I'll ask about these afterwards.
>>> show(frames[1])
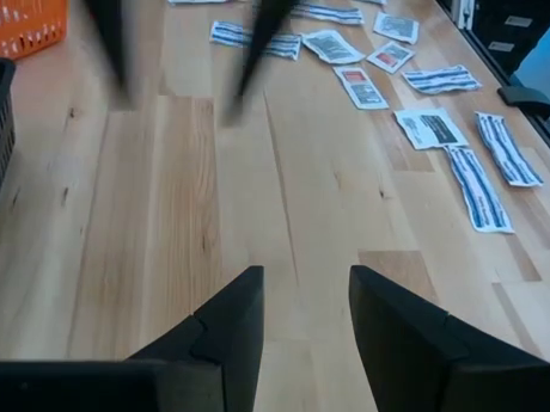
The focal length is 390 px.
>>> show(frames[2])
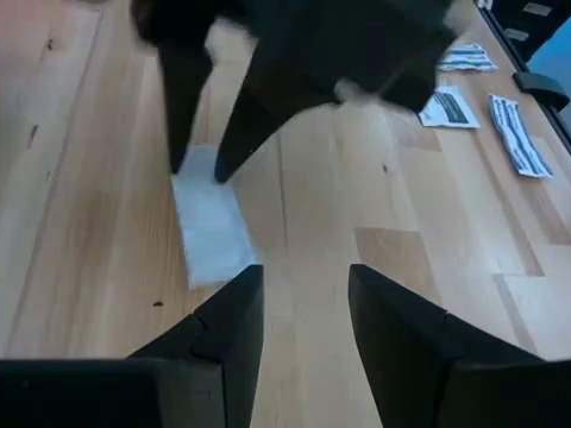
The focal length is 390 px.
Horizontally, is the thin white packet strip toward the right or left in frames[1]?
Right
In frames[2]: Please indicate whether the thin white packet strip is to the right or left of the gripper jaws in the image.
Right
